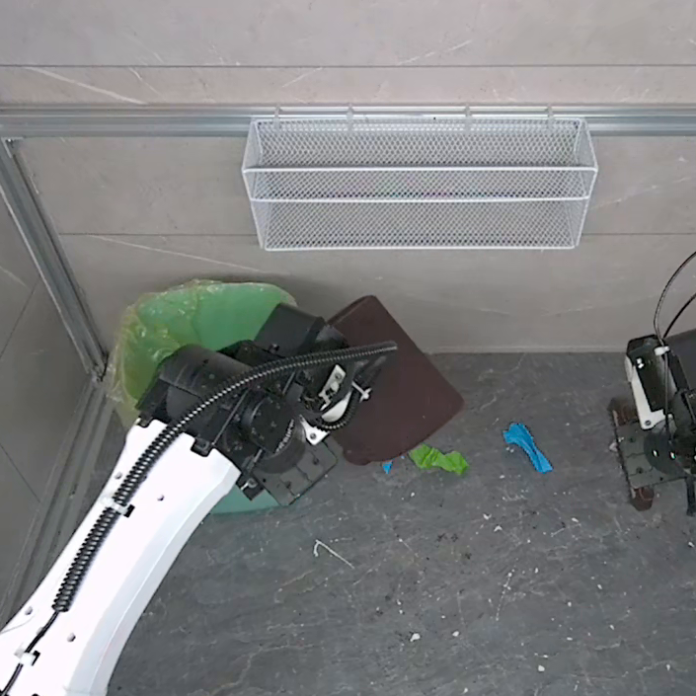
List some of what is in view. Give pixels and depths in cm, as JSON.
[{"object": "white wire mesh basket", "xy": [309, 185], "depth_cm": 91.3}, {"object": "blue paper scrap", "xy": [518, 433], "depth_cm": 110.7}]
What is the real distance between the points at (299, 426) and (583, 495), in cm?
61.3
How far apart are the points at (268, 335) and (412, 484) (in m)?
0.562
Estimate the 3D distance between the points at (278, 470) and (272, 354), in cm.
12.2
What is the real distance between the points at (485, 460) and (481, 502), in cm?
7.6
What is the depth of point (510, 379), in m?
1.203
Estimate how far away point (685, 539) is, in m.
1.009
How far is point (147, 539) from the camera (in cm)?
43.8
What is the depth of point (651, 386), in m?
0.634
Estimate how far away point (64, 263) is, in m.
1.114
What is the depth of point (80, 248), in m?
1.108
